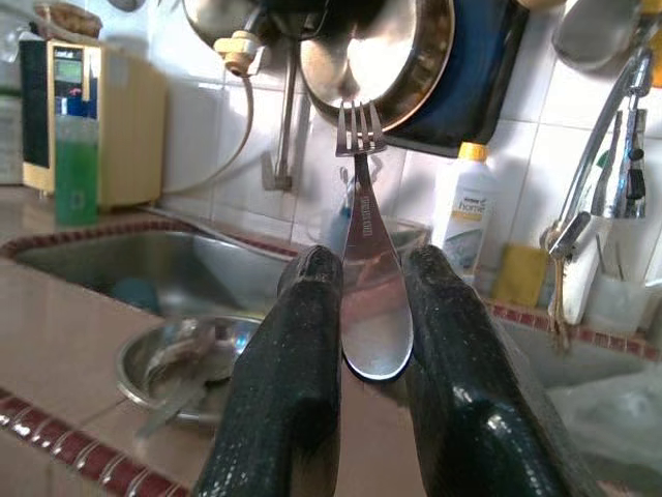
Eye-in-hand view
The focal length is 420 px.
* **distance the metal fork at x=360, y=203 to the spot at x=638, y=171:** 0.416 metres
* **the metal fork at x=360, y=203 camera distance:** 0.136 metres
* **spatial distance the spot at x=103, y=399 to the spot at x=256, y=51:** 0.452 metres
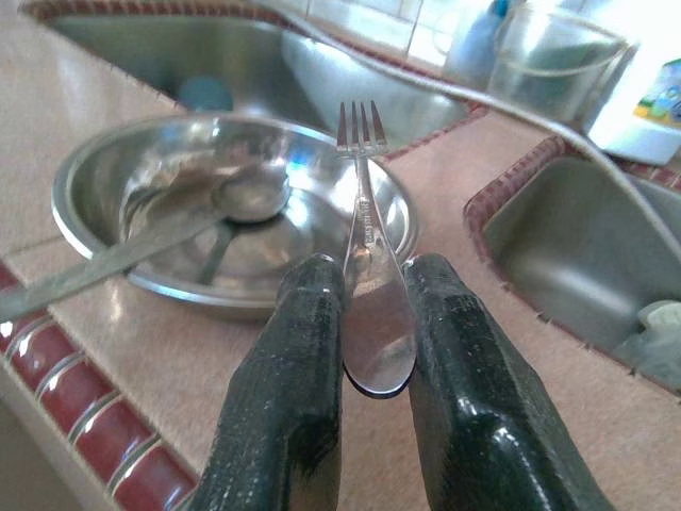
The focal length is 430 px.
* **distance the fork at x=362, y=228 to the bowl at x=97, y=192:** 0.117 metres
* **the fork at x=362, y=228 camera distance:** 0.123 metres
* **spatial distance the spot at x=643, y=364 to the spot at x=400, y=335:** 0.401 metres
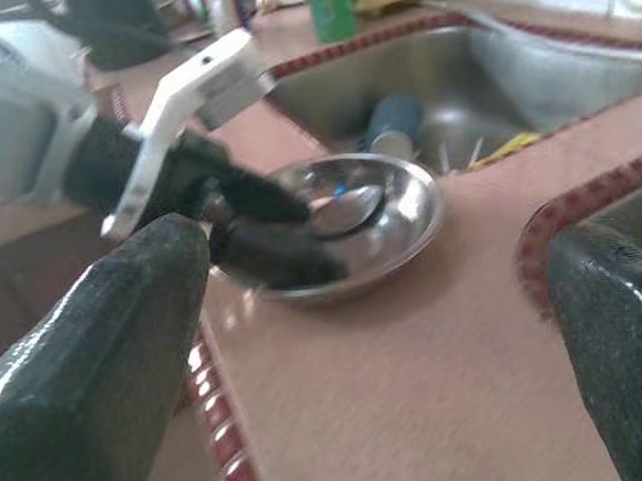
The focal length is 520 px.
* **distance the bowl at x=411, y=205 to the spot at x=200, y=375:** 0.155 metres
* **the bowl at x=411, y=205 camera distance:** 0.316 metres
* **spatial distance the spot at x=432, y=214 to the spot at x=161, y=389:** 0.231 metres
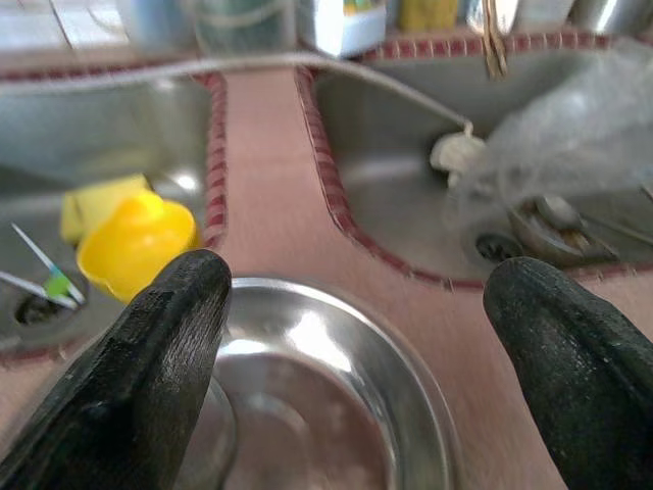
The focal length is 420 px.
* **distance the spot at x=285, y=121 to the steel bowl at x=337, y=379:** 0.223 metres
* **the steel bowl at x=337, y=379 camera distance:** 0.165 metres
* **spatial distance the spot at x=255, y=19 to the spot at x=164, y=288:** 0.344 metres
